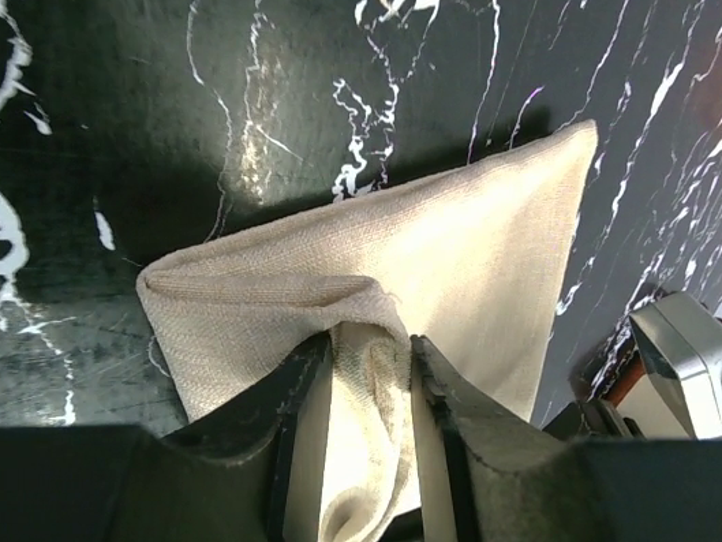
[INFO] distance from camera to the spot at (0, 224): 11.4 cm.
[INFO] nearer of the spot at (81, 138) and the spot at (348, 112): The spot at (81, 138).
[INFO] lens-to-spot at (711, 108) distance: 31.0 cm.
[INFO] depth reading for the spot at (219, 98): 12.9 cm.
